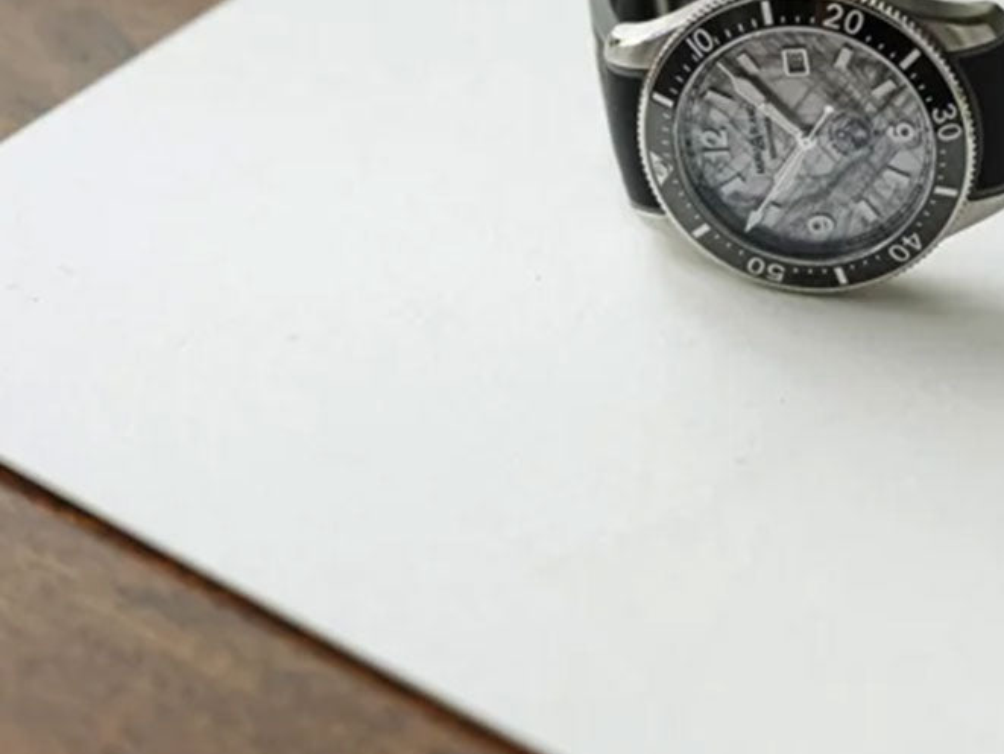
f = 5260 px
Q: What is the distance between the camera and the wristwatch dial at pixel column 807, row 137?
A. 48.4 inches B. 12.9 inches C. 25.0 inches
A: C
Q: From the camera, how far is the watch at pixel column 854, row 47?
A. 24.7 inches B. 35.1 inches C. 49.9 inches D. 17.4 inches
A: A
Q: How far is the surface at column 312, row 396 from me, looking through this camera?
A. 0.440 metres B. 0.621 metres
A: B
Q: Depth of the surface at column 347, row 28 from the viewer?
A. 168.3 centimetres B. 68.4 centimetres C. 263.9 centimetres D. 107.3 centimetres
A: B
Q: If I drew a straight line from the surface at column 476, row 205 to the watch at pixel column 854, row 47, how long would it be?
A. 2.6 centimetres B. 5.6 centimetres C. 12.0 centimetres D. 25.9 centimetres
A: B
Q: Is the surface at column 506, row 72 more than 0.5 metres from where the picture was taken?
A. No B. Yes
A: B
